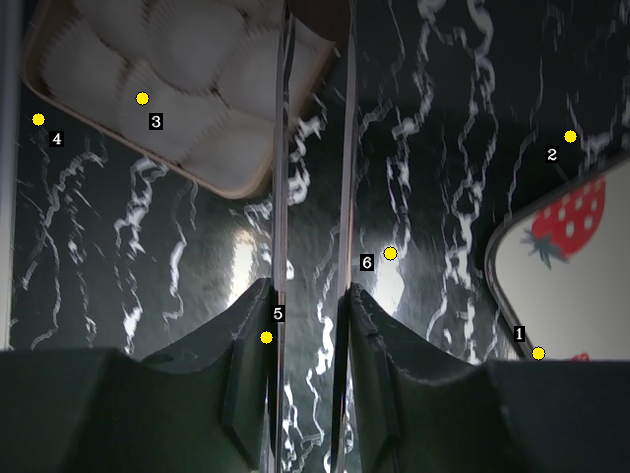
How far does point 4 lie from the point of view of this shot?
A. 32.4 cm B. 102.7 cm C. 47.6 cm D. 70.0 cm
A.
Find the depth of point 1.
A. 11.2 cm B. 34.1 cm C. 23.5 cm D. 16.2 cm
B.
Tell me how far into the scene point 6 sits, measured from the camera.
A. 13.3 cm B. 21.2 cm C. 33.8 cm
C.
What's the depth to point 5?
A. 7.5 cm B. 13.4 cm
B.
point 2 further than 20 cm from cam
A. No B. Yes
B.
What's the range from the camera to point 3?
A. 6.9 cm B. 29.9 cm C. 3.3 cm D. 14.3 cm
B.
